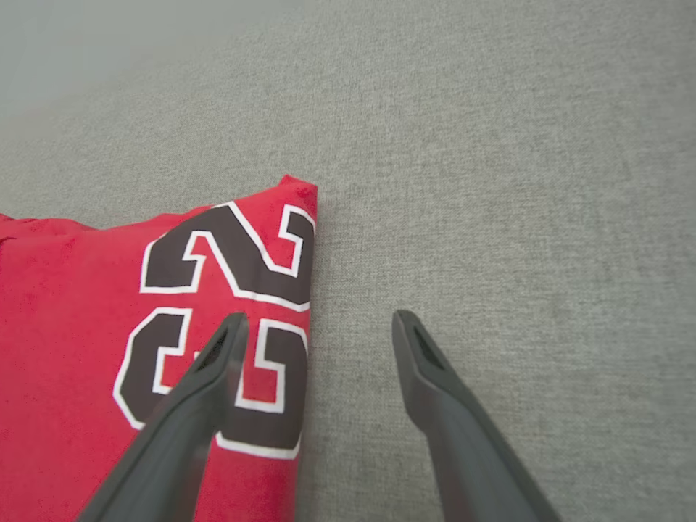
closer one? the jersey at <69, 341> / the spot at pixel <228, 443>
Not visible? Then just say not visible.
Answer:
spot at pixel <228, 443>
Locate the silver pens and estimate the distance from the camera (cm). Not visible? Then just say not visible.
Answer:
not visible
